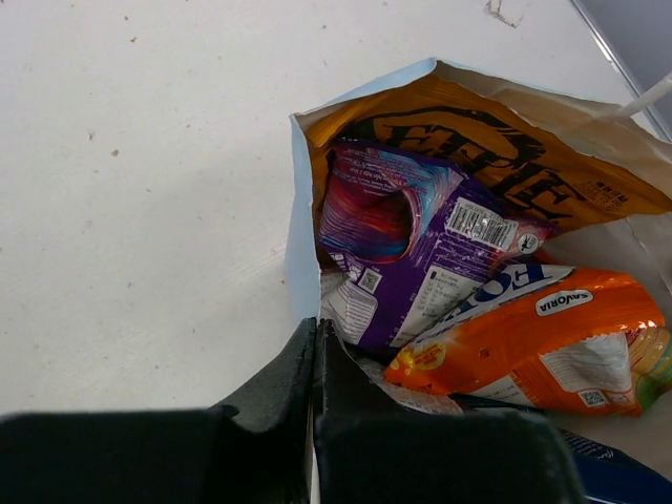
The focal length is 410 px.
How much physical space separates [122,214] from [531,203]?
0.340 metres

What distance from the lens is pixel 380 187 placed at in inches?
8.49

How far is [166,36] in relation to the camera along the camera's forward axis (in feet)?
1.317

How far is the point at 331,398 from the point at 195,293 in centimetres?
32.3

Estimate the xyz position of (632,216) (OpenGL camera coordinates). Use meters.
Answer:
(0.149, 0.020, -0.208)

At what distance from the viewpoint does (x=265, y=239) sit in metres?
0.389

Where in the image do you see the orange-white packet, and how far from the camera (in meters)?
[536,340], 0.182 meters

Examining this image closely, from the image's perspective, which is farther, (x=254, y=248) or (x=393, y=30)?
(x=393, y=30)

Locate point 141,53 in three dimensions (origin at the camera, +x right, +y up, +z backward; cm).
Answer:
(-19.7, 19.8, -39.5)

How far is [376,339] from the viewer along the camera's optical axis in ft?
0.801

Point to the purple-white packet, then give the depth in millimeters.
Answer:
[410,247], 226 millimeters

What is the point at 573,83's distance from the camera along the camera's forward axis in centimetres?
46.9

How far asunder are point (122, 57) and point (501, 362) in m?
0.426

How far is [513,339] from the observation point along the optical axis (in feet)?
0.621

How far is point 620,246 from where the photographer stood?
21.5 cm

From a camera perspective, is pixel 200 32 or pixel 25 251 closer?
pixel 25 251

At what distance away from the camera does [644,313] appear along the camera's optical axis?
0.166 metres

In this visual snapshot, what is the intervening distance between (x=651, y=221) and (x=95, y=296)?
1.337 ft

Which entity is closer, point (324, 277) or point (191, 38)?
point (324, 277)

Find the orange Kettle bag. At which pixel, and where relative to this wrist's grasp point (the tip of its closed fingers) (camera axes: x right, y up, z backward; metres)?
[483,158], offset (0.079, 0.073, -0.056)
